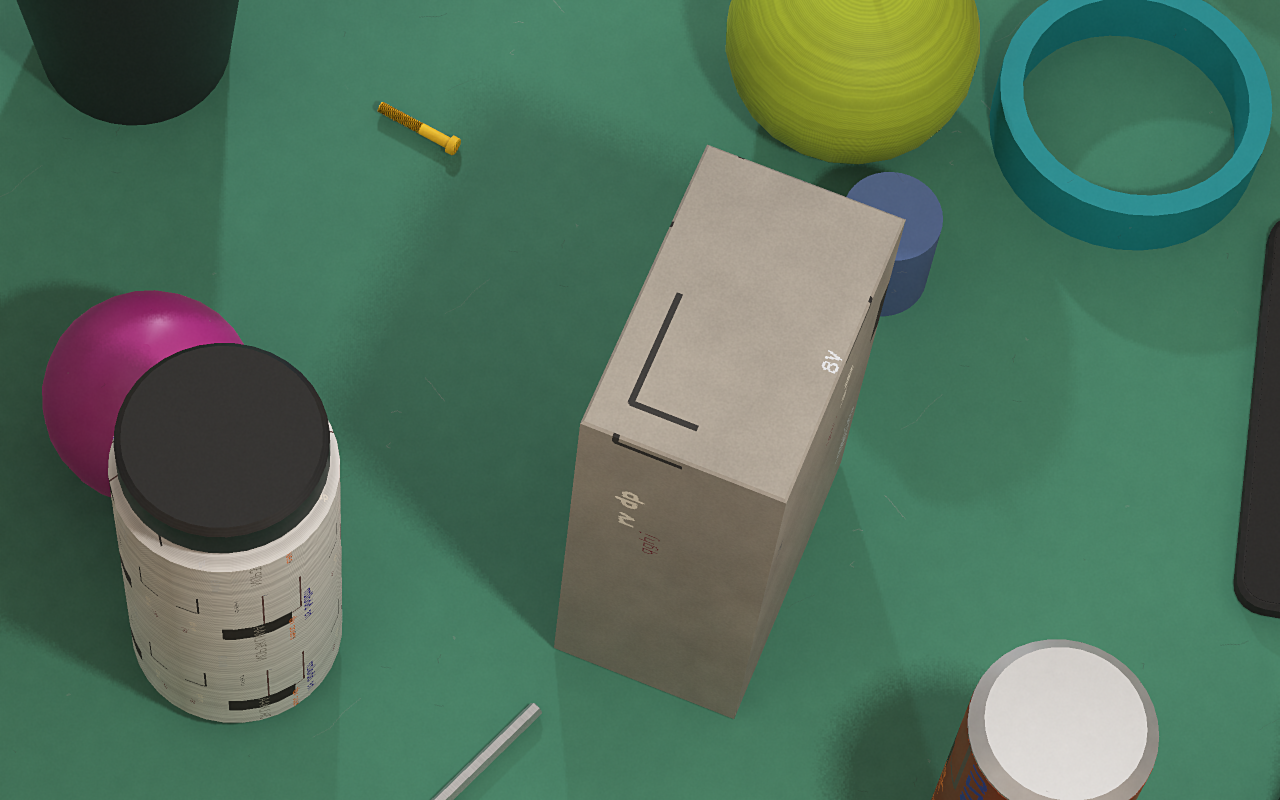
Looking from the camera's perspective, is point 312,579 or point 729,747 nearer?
point 312,579

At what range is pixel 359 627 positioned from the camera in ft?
3.837

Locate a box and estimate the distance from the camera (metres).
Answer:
(720, 428), 1.026 metres

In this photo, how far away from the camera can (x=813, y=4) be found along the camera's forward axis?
1.195m

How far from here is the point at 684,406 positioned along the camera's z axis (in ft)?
3.375

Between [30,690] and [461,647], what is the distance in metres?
0.133

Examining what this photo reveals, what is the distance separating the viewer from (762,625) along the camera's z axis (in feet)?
3.686

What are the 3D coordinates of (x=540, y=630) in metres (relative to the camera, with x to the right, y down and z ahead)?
(-0.031, 0.072, 1.173)

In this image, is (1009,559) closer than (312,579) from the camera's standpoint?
No

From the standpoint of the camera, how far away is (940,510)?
1.200 metres

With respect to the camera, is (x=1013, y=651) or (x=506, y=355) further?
(x=506, y=355)

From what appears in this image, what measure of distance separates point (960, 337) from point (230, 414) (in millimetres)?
289

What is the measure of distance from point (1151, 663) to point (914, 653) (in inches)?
2.96

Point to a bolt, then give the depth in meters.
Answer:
[421, 128], 1.244 meters

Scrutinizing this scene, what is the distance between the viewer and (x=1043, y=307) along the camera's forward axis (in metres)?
1.235

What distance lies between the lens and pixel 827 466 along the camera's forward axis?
1141 millimetres

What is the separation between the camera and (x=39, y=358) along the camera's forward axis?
1203 millimetres

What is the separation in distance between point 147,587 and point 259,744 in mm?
96

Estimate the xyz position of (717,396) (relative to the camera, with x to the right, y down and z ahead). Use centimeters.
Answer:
(2.1, -0.1, 103.1)
